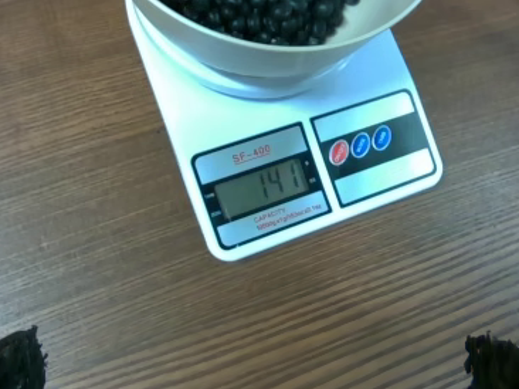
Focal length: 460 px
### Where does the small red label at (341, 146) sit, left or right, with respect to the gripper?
Right

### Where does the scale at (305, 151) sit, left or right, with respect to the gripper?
Right

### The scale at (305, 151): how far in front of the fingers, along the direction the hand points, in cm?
18.1 centimeters

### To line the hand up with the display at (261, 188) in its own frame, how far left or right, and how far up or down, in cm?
Left 0.4 centimeters, down 3.8 centimeters

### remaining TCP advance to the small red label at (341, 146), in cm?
18.6 centimeters

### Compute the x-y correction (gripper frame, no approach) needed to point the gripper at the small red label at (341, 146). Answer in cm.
Right 4.3 centimeters, down 2.1 centimeters

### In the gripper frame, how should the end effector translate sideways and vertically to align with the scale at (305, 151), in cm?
Right 2.2 centimeters, down 2.2 centimeters

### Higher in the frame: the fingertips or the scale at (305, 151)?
The scale at (305, 151)

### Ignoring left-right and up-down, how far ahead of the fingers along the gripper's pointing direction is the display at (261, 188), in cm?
16.6 centimeters

